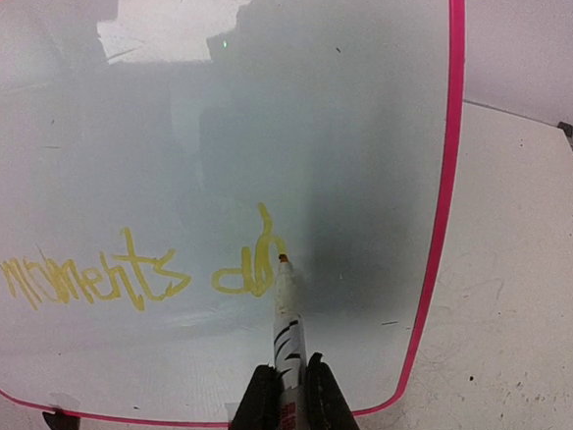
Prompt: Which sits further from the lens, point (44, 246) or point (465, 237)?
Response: point (465, 237)

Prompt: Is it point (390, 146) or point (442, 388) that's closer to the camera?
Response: point (390, 146)

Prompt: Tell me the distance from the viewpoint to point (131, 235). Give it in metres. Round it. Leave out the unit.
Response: 0.14

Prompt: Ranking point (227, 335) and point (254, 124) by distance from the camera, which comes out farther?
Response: point (227, 335)

